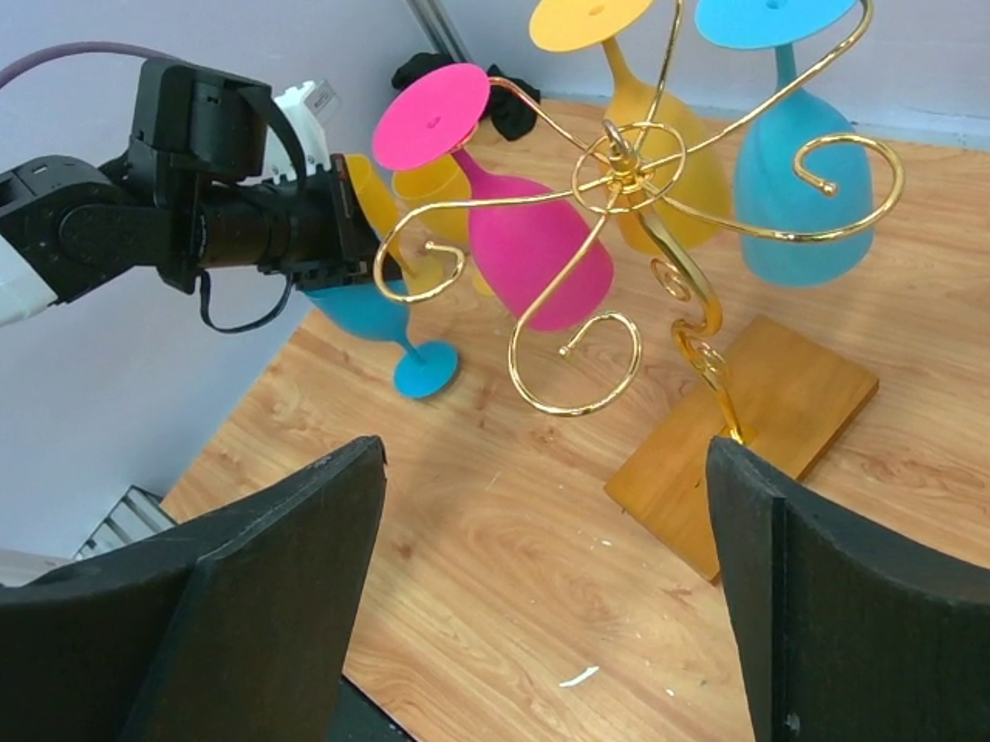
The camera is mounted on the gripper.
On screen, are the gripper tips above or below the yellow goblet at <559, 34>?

In the picture, the gripper tips are below the yellow goblet at <559, 34>.

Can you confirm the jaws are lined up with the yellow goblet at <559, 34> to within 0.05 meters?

Yes.

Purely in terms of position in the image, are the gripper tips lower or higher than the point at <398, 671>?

The gripper tips are higher in the image.

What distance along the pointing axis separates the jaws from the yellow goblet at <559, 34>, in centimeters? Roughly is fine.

About 28 centimeters along the axis.

